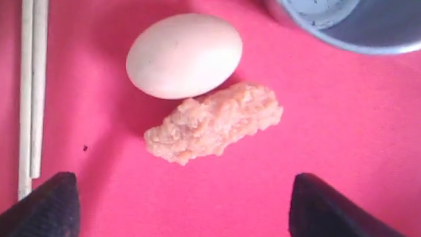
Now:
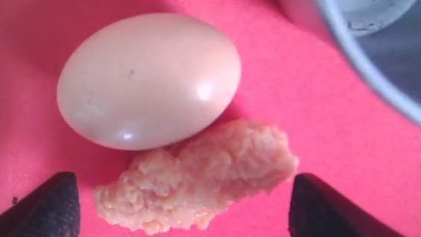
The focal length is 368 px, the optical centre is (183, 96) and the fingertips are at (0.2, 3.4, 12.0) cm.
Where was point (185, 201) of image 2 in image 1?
[208, 131]
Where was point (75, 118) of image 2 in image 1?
[137, 76]
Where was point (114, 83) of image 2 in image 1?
[165, 51]
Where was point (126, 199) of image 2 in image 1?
[168, 133]
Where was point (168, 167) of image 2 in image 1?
[197, 108]
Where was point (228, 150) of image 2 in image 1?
[235, 98]
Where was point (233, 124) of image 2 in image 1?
[237, 84]
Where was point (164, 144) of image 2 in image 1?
[194, 94]
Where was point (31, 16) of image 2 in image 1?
[106, 21]
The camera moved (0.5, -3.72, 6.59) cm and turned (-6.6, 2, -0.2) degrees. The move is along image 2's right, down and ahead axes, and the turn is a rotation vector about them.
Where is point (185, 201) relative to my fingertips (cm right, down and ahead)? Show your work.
Match in image 1: (208, 131)
Lens distortion: small
With the camera's turn undone = (208, 131) rotated by (6.6, -2, 0.2) degrees = (195, 89)
Shift in y = 89 − 201 = -112 px
Pixels from centre = 89 − 96 = -7 px
Depth = (focal length × move down − pixels from centre × move ahead) ÷ shift = (368 × (-3.72) − (-7) × 6.59) ÷ (-112) = (-1368.96 − (-46.13)) ÷ (-112) = -1322.83 ÷ (-112) = 11.8 cm
Right of the camera = (x − centre x) × depth ÷ focal length = (185 − 183) × 11.8 ÷ 368 = 0.1 cm
Down from the camera = (y − centre y) × depth ÷ focal length = (201 − 96) × 11.8 ÷ 368 = 3.4 cm
Offset = (right, down, depth) − fingertips = (0.1, 3.4, 11.8) − (0.2, 3.4, 12.0) = (-0.1, 0.0, -0.2) cm
Between the fingers? yes
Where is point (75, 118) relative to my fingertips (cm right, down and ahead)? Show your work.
Match in image 1: (137, 76)
Lens distortion: small
With the camera's turn undone = (137, 76) rotated by (6.6, -2, 0.2) degrees = (123, 33)
Shift in y = 33 − 118 = -85 px
Pixels from centre = 33 − 96 = -63 px
Depth = (focal length × move down − pixels from centre × move ahead) ÷ shift = (368 × (-3.72) − (-63) × 6.59) ÷ (-85) = (-1368.96 − (-415.17)) ÷ (-85) = -953.79 ÷ (-85) = 11.2 cm
Right of the camera = (x − centre x) × depth ÷ focal length = (75 − 183) × 11.2 ÷ 368 = -3.3 cm
Down from the camera = (y − centre y) × depth ÷ focal length = (118 − 96) × 11.2 ÷ 368 = 0.7 cm
Offset = (right, down, depth) − fingertips = (-3.3, 0.7, 11.2) − (0.2, 3.4, 12.0) = (-3.5, -2.7, -0.8) cm
Between the fingers? no
